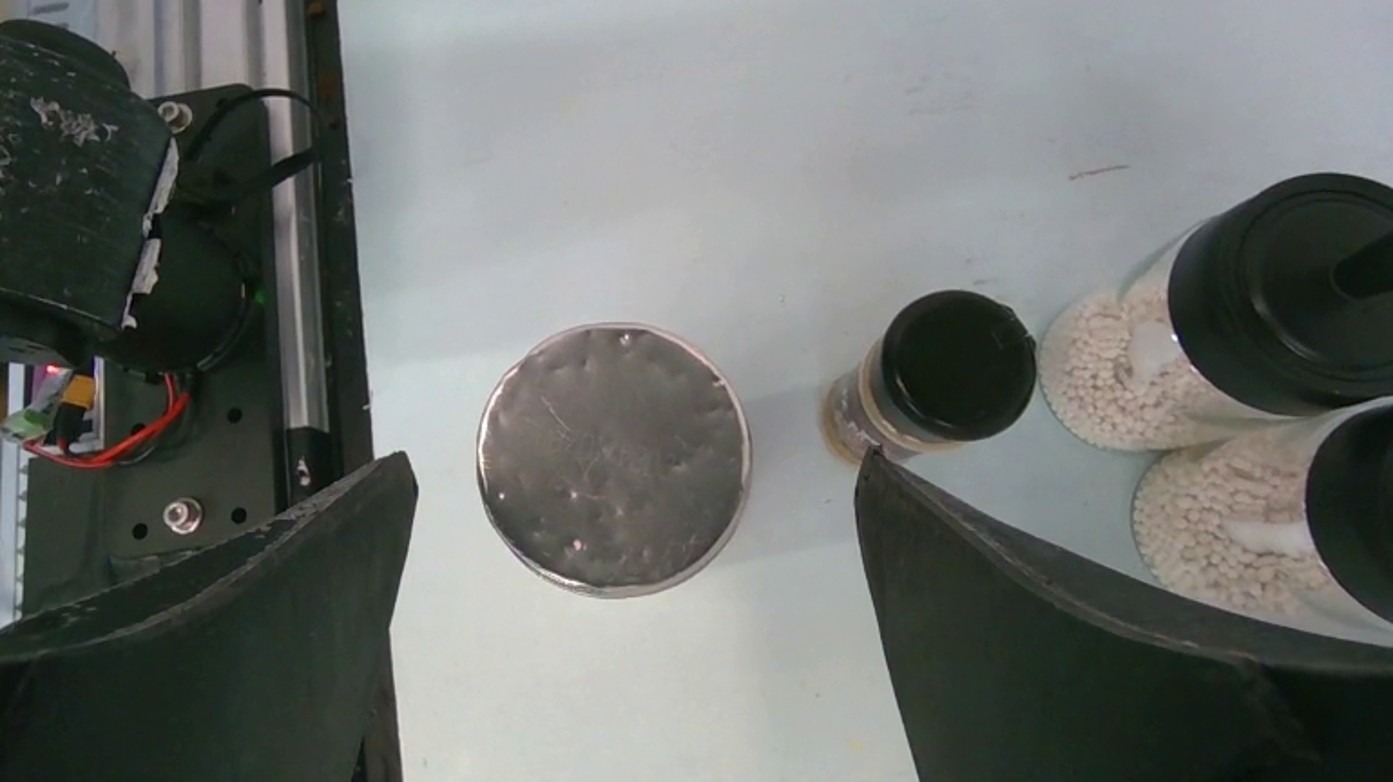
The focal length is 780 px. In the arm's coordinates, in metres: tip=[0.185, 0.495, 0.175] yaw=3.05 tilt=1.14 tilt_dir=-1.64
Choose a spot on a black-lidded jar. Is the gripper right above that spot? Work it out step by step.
Black-lidded jar: at (935, 391)
Going straight down, the gripper lands at: (634, 478)
Gap right in the image ≈ 0.076 m
Gap up in the image ≈ 0.027 m
Image right, in the arm's axes = (cos(yaw), sin(yaw)) = (cos(3.05), sin(3.05)) = (-0.996, 0.091)
Image up, in the arm's axes = (-sin(yaw), cos(yaw)) = (-0.091, -0.996)
Move = gap right × image right + gap up × image up = 0.076 × (-0.996, 0.091) + 0.027 × (-0.091, -0.996) = (-0.078, -0.020) m
Goal = tip + move = (0.185, 0.495) + (-0.078, -0.020) = (0.107, 0.475) m
Length of the move = √((-0.078)² + (-0.020)²) = 0.081 m
Lined up (within 0.02 m)? 0.081 ≥ 0.02, so no
